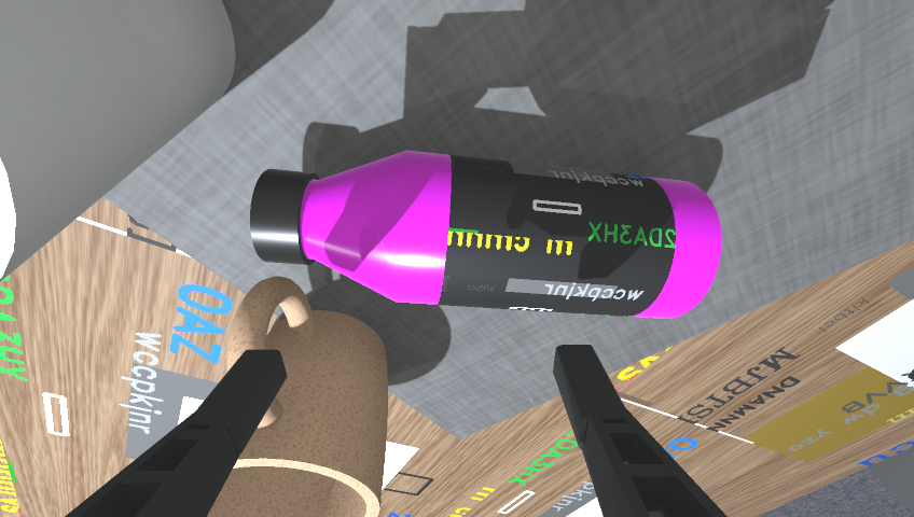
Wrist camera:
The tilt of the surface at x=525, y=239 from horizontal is 28 deg.
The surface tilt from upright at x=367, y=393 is 4 deg.
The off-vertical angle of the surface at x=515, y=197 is 33 deg.
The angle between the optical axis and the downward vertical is 35 deg.
